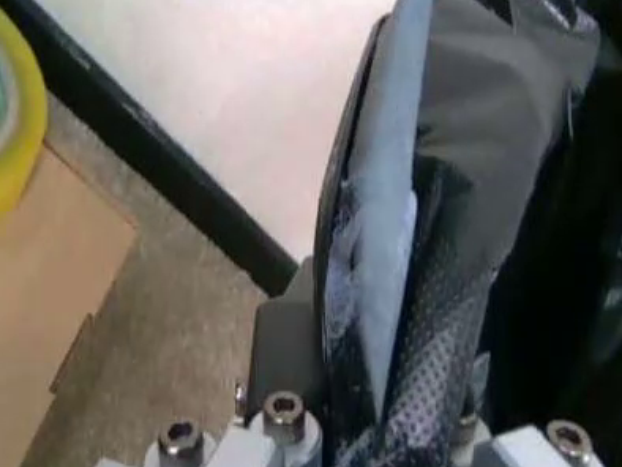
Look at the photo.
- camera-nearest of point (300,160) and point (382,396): point (382,396)
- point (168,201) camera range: 477 mm
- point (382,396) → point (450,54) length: 64 mm
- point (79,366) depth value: 382 mm
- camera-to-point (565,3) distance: 154 mm
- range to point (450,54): 121 mm
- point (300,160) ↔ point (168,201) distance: 136 mm
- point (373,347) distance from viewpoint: 91 mm
